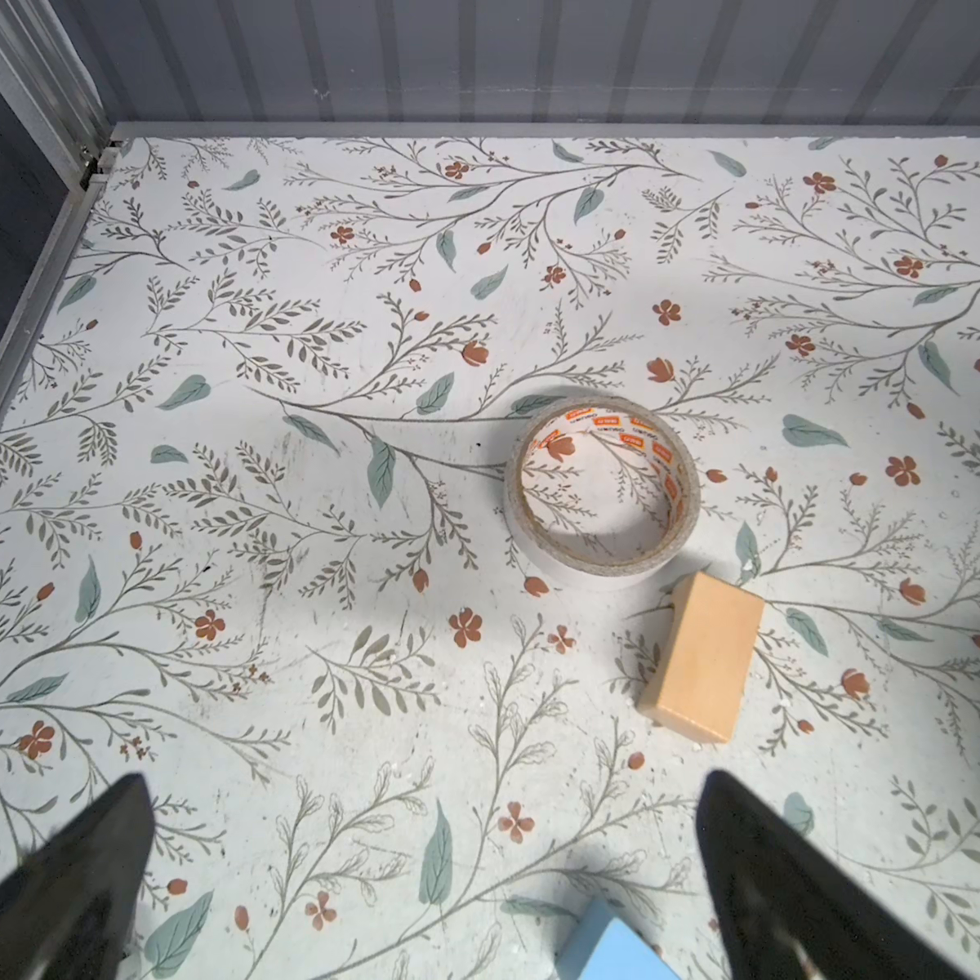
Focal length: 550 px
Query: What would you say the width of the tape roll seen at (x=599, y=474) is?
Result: 3.7 inches
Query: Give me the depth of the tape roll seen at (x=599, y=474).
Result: 11.5 inches
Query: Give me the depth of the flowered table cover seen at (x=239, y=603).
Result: 11.0 inches
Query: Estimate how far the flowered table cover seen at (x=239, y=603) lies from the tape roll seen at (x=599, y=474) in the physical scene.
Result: 7.8 inches
